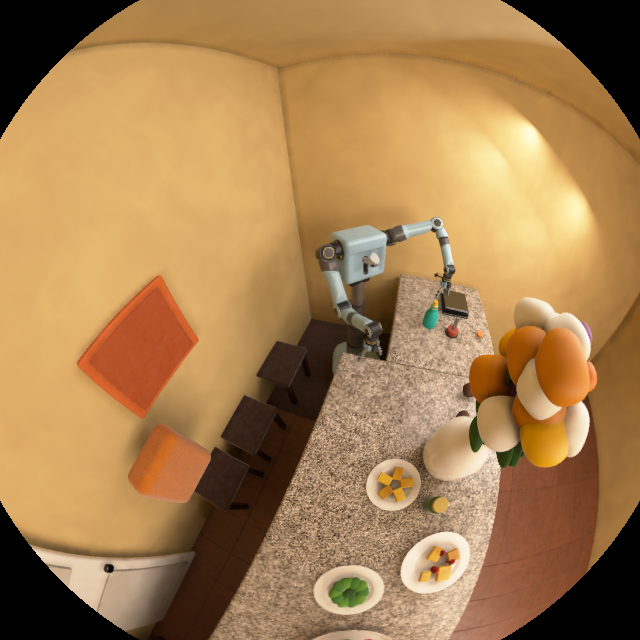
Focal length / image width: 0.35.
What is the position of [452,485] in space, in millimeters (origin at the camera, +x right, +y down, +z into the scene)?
(680, 850, 767)

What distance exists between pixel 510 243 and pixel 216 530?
12.128ft

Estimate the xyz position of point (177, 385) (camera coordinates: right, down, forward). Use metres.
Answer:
(-0.825, 0.379, 1.061)

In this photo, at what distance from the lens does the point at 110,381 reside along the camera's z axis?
23.29 inches

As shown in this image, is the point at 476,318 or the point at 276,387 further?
the point at 276,387

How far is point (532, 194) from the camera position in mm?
991

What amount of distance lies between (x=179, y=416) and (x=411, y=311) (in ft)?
6.025

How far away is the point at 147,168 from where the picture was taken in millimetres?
601

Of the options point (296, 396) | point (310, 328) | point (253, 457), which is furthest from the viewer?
point (310, 328)

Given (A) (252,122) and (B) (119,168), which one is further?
(A) (252,122)

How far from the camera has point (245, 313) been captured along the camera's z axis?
5.291ft

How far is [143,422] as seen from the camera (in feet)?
2.694

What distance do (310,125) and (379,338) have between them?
7.944 feet

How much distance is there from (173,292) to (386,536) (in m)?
1.600

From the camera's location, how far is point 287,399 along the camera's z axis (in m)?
2.199

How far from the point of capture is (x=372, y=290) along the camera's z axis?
2.349 metres

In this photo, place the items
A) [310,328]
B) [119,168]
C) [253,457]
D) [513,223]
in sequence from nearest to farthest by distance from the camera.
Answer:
1. [119,168]
2. [513,223]
3. [253,457]
4. [310,328]

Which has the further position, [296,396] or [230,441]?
[296,396]

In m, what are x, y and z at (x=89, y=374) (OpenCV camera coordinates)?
(-0.890, 0.210, 0.502)

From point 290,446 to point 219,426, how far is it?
72.2 cm

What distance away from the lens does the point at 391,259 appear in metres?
2.009

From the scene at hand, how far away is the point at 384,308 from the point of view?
2.460m

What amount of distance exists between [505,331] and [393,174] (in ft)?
6.988
